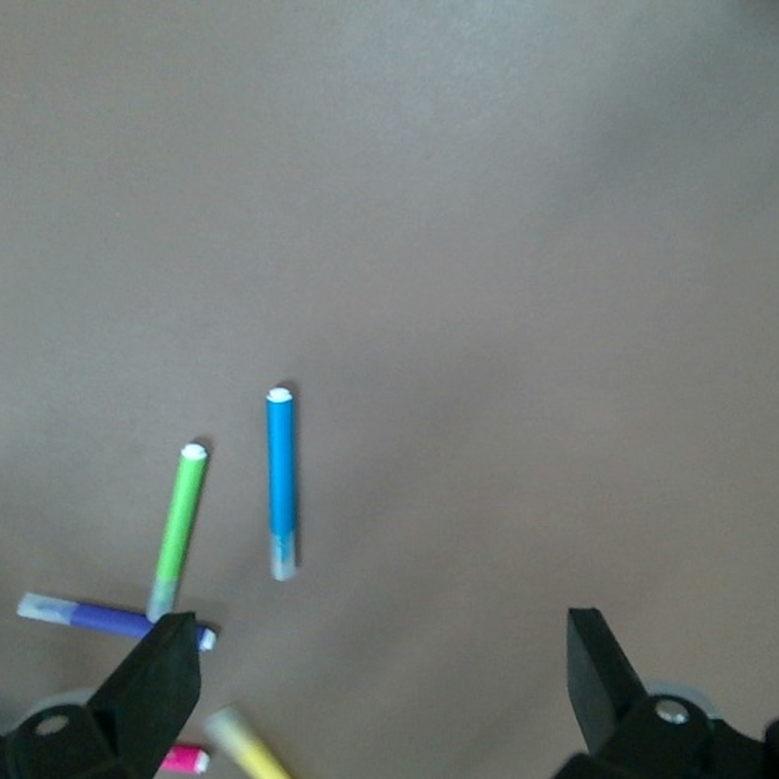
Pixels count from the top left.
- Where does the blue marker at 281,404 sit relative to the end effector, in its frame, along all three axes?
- 2.9 in to the left, 1.0 in up and 9.0 in forward.
